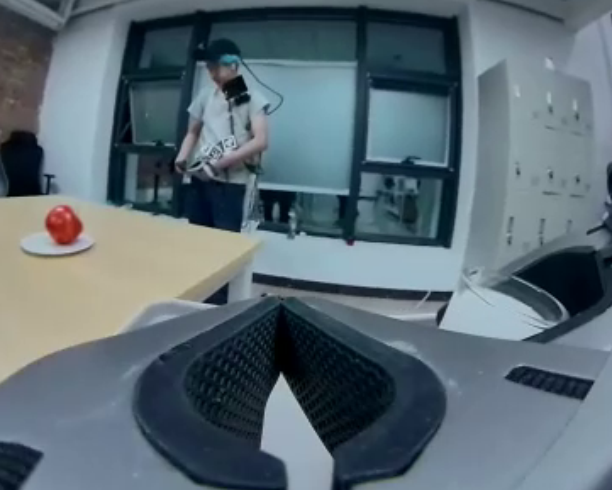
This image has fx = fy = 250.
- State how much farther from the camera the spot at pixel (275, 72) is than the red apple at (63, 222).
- approximately 1.6 m
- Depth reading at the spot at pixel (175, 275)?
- approximately 0.4 m
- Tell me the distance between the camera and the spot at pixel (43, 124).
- approximately 1.8 m
